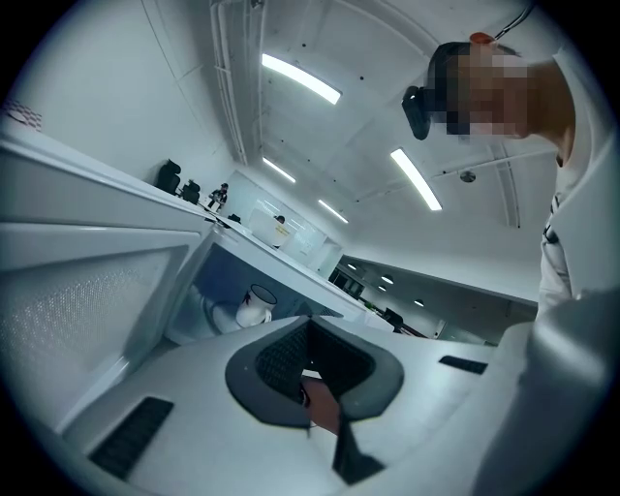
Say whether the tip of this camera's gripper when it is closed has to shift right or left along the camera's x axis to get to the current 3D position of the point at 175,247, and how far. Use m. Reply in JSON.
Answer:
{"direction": "left", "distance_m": 0.139}

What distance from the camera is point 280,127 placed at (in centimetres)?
349.5

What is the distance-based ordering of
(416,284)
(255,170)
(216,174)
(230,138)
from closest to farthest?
(230,138) < (216,174) < (255,170) < (416,284)

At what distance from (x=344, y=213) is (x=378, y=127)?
12.406 ft

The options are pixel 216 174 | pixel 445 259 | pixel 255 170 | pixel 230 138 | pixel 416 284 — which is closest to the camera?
pixel 445 259

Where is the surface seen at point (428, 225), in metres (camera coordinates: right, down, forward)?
(3.011, -0.532, 3.075)

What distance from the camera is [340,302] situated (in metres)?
0.269

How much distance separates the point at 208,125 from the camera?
95.05 inches

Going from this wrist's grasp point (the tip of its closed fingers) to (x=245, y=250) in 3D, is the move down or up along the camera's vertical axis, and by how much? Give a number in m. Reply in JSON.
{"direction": "up", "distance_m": 0.047}

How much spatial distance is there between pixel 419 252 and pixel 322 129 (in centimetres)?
372.6

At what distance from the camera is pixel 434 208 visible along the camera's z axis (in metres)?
1.839

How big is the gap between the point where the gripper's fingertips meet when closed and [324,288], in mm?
145

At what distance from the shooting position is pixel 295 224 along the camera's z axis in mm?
5454

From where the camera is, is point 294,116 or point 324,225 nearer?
point 294,116

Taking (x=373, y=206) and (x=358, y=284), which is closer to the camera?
(x=373, y=206)

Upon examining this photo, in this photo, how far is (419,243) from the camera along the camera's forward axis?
3089mm

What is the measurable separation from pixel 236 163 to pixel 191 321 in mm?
6224

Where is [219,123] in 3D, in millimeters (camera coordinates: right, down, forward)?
(-2265, -3102, 2684)

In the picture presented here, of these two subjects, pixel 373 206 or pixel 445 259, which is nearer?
pixel 445 259

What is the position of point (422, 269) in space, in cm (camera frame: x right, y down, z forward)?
(248.9, 51.8, 271.8)

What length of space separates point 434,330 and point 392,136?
27.049ft

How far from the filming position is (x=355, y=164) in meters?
3.407

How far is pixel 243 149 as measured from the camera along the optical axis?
12.461ft

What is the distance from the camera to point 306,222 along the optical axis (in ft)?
18.220

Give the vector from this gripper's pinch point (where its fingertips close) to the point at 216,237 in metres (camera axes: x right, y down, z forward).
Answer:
(-0.141, -0.065, 0.079)

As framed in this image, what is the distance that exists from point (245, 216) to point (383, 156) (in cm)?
460.0

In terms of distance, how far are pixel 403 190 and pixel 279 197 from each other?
4084 millimetres
